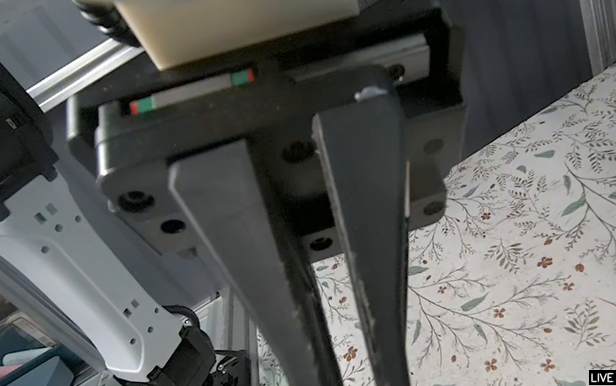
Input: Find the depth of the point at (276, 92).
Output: Around 113 millimeters.
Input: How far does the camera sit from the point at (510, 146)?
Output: 683 millimeters, roughly.
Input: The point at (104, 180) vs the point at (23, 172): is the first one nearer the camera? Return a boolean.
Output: True
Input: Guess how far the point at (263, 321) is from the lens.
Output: I'd say 97 millimeters.
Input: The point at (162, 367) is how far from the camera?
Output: Maybe 464 millimeters.
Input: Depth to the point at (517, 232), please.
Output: 527 millimeters or so.
